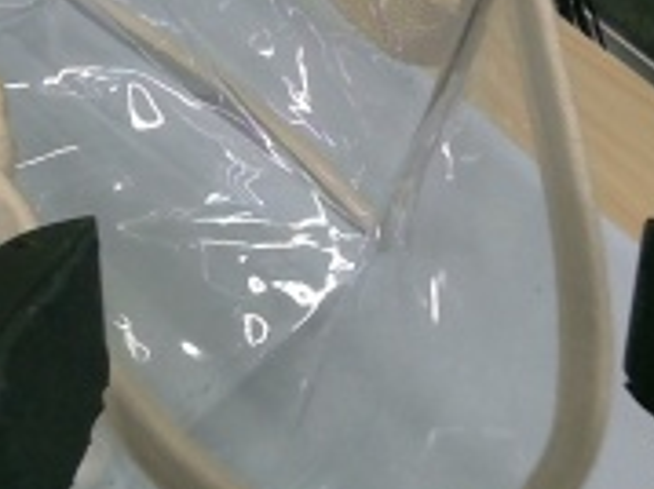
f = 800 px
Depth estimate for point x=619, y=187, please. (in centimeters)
38.7 cm
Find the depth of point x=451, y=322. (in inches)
12.9 in
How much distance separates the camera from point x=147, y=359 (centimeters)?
30.5 cm
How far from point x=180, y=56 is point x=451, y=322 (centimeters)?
16.8 cm
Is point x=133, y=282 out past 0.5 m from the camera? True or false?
False
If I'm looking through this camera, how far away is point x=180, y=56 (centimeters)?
35.7 cm
